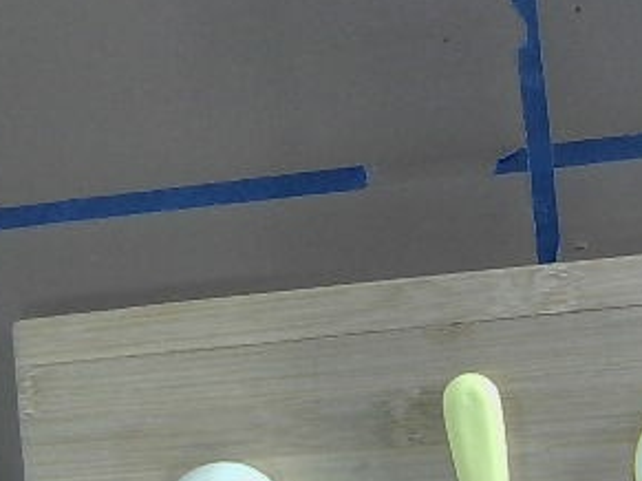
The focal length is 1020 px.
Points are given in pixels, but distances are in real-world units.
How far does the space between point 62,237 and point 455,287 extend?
18.1 cm

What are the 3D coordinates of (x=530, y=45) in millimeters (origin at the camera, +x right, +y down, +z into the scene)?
(84, -79, 403)

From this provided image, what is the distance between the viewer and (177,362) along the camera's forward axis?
1.421ft

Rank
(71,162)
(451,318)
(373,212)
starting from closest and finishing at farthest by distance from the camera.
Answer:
(451,318)
(373,212)
(71,162)

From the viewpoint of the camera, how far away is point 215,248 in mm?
445

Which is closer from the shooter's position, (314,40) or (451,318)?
(451,318)

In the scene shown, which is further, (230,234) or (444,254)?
(230,234)

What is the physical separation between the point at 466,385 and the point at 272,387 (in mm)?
82

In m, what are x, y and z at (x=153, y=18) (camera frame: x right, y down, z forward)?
(-0.073, -0.097, 0.453)

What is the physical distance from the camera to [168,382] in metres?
0.435

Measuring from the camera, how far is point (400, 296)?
404 millimetres

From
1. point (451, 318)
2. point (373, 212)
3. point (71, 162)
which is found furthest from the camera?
point (71, 162)

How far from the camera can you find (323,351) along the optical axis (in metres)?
0.414

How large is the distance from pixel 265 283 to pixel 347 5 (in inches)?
4.82

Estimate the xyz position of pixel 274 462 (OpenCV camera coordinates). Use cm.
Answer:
(-1.8, 8.9, 42.0)

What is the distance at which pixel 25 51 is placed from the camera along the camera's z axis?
47.1 cm

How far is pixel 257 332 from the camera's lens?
42.3 centimetres

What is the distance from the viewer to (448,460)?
39.8cm

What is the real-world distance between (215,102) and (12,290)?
0.126 metres

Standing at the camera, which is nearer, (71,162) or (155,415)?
(155,415)

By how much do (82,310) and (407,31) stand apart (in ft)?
0.615

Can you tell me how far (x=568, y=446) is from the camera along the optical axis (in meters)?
0.384

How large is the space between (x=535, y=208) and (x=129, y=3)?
20.0cm
